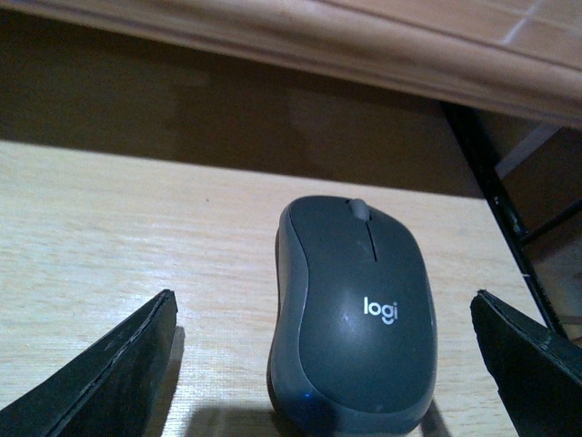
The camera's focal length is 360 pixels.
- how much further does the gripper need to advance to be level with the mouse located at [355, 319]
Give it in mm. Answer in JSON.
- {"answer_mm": 5}
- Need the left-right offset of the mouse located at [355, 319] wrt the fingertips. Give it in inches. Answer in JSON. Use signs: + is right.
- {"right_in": 0.5}
